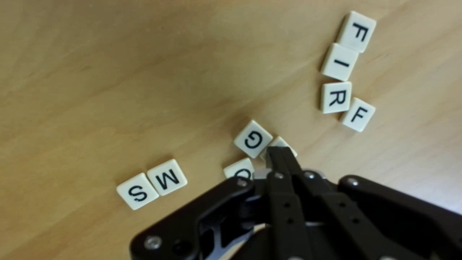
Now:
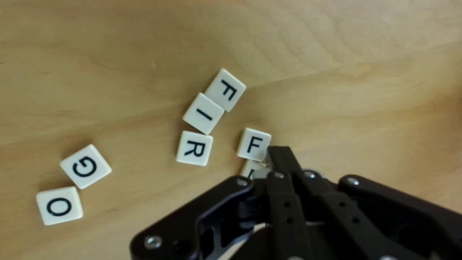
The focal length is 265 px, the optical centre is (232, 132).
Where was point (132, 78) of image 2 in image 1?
[271, 50]
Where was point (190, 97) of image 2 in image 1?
[322, 51]
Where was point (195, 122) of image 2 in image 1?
[333, 73]
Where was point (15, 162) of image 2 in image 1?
[200, 151]
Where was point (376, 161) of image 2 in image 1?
out of view
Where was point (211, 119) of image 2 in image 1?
[347, 65]
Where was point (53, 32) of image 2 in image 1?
[201, 32]
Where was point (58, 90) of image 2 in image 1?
[216, 82]
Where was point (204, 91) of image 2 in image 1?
[334, 41]
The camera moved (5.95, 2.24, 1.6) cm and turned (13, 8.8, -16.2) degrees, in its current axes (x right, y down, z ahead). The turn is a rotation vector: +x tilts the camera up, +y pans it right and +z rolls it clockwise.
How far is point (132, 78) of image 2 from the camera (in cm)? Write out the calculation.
Match in image 1: (271, 50)
Lens distortion: small
Corrected for the turn = (271, 50) rotated by (-13, -8.8, 16.2) degrees = (242, 120)
Shift in x = 242 - 132 = 110 px
Pixels from centre = 242 - 232 = 10 px
Depth = (focal length × move right - pixels from centre × move ahead) / shift = (265 × 5.95 - 10 × 1.6) / 110 = (1576.75 - 16) / 110 = 1560.75 / 110 = 14.2 cm
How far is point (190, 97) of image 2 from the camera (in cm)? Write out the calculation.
Match in image 1: (322, 51)
Lens distortion: small
Corrected for the turn = (322, 51) rotated by (-13, -8.8, 16.2) degrees = (286, 135)
Shift in x = 286 - 190 = 96 px
Pixels from centre = 286 - 232 = 54 px
Depth = (focal length × move right - pixels from centre × move ahead) / shift = (265 × 5.95 - 54 × 1.6) / 96 = (1576.75 - 86.4) / 96 = 1490.35 / 96 = 15.5 cm
